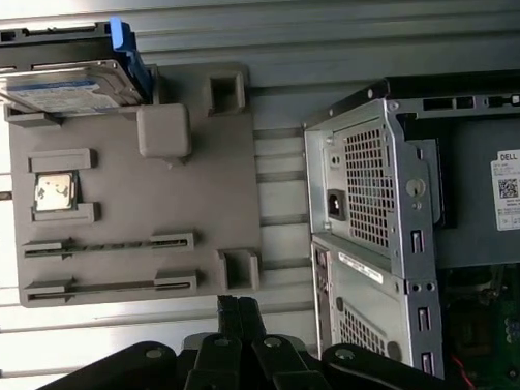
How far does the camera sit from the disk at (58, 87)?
Along the camera's viewing axis, the disk at (58, 87) is 0.261 m out.
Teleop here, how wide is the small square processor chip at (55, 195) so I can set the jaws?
In reality, the small square processor chip at (55, 195) is 0.035 m wide.
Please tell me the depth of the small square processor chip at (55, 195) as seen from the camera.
The small square processor chip at (55, 195) appears at a camera distance of 0.353 m.
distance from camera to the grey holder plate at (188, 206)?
From where the picture was taken, the grey holder plate at (188, 206) is about 0.365 m away.
